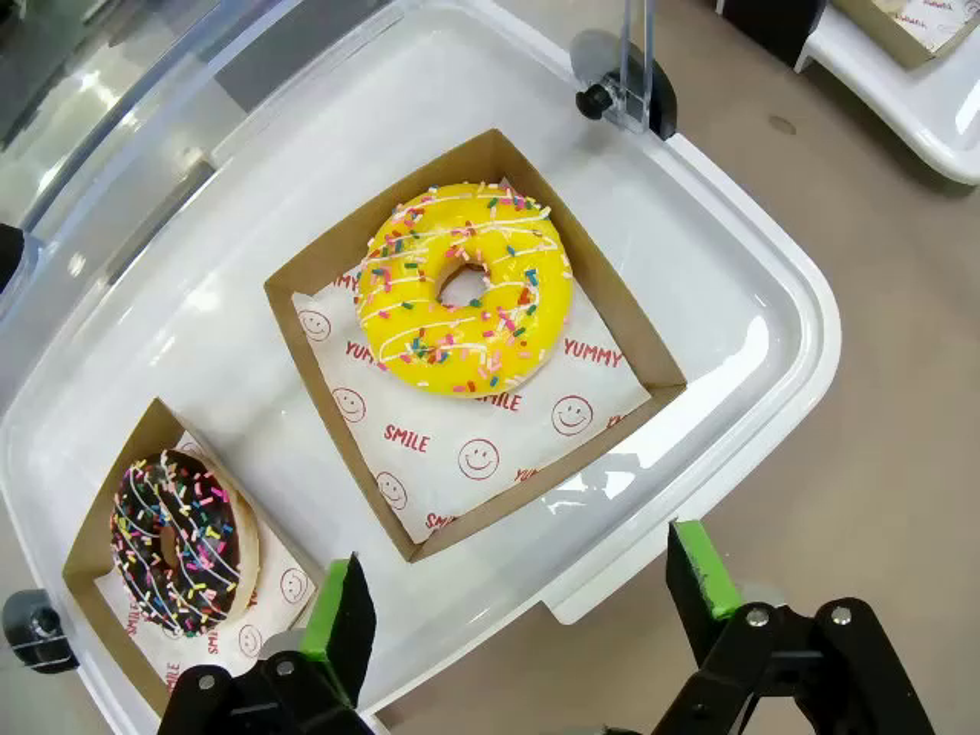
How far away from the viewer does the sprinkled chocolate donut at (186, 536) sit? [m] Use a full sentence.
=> Relative to the camera, the sprinkled chocolate donut at (186, 536) sits at a depth of 0.219 meters.
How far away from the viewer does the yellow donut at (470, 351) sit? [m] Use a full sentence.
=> Relative to the camera, the yellow donut at (470, 351) sits at a depth of 0.215 meters.
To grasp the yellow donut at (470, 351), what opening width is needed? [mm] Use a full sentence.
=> The real width of the yellow donut at (470, 351) is roughly 87 millimeters.
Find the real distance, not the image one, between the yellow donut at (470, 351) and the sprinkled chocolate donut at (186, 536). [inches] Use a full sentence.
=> The real-world distance between the yellow donut at (470, 351) and the sprinkled chocolate donut at (186, 536) is approximately 6.1 inches.
